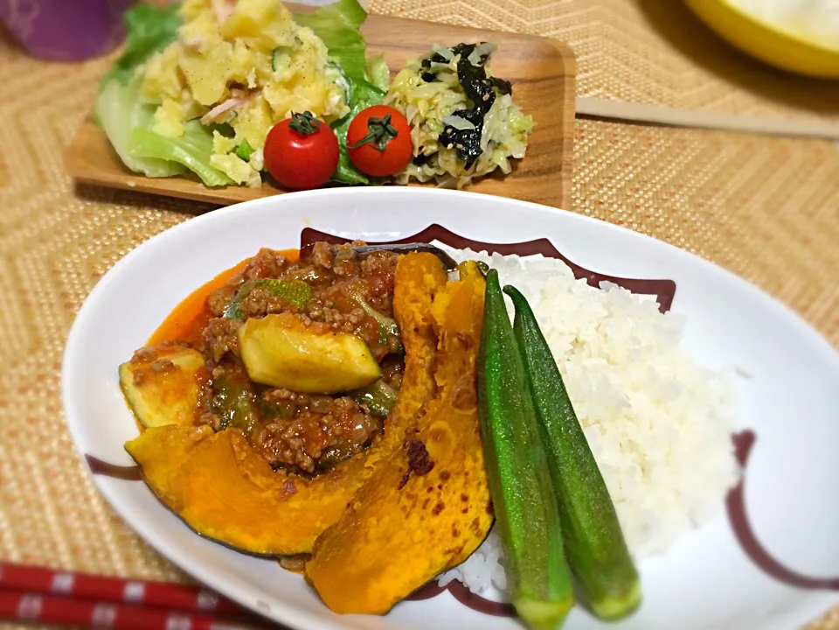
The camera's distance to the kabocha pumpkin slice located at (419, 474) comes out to 19.1 centimetres.
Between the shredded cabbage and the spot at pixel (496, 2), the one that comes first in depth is the shredded cabbage.
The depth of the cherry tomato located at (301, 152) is 27.6 centimetres.
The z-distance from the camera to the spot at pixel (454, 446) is 19.6 centimetres.
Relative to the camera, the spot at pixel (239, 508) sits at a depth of 19.4 centimetres.
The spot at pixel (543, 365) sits 21.5 centimetres from the camera.
